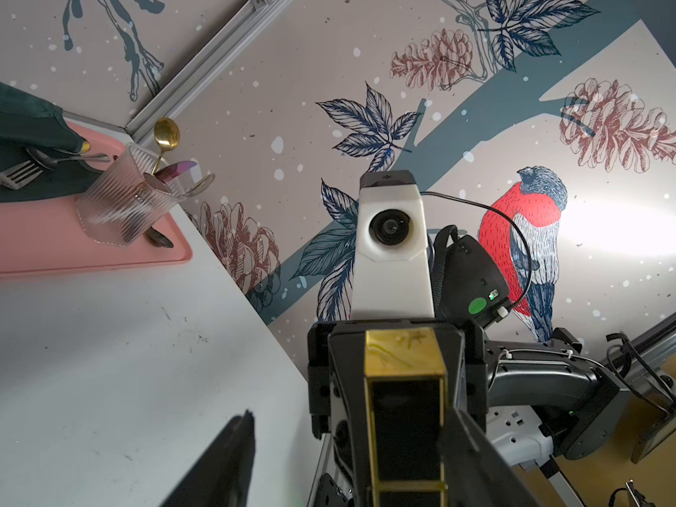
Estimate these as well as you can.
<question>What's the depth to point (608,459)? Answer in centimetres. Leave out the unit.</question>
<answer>69.8</answer>
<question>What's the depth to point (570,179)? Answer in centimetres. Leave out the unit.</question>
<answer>65.4</answer>
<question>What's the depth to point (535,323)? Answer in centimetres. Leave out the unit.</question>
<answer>70.5</answer>
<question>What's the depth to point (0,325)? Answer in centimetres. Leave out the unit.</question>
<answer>31.8</answer>
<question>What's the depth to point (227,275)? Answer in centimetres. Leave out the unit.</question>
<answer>70.2</answer>
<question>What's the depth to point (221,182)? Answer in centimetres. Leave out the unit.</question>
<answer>77.1</answer>
